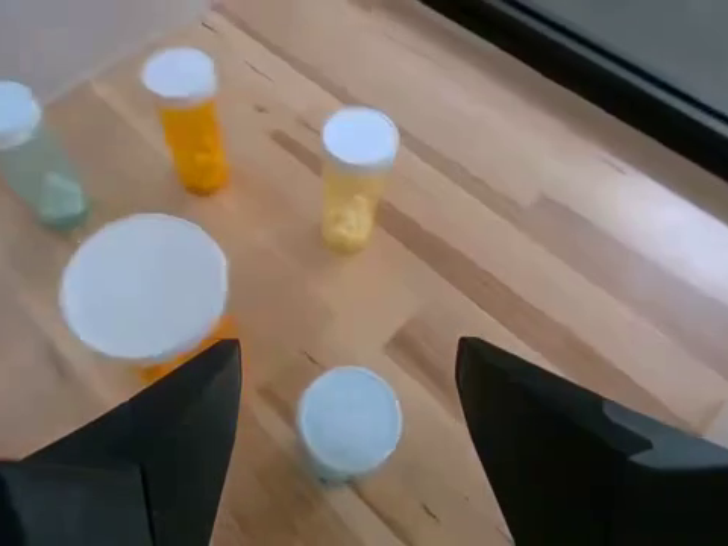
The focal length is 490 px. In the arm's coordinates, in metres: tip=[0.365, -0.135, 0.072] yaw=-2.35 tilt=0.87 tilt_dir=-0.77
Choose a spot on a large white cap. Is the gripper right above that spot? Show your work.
Large white cap: pixel (144, 288)
Where the gripper would land: (354, 382)
Gap right in the picture ≈ -0.056 m
Gap up in the picture ≈ 0.024 m
Picture right, in the arm's axes = (cos(yaw), sin(yaw)) = (cos(-2.35), sin(-2.35)) = (-0.703, -0.711)
Picture up, in the arm's axes = (-sin(yaw), cos(yaw)) = (0.711, -0.703)
Move = gap right × picture right + gap up × picture up = -0.056 × (-0.703, -0.711) + 0.024 × (0.711, -0.703) = (0.056, 0.023) m
Target = tip + move = (0.365, -0.135) + (0.056, 0.023) = (0.421, -0.112) m
Distance to move = √(0.056² + 0.023²) = 0.061 m
Lined up (within 0.02 m)? 0.061 ≥ 0.02, so no
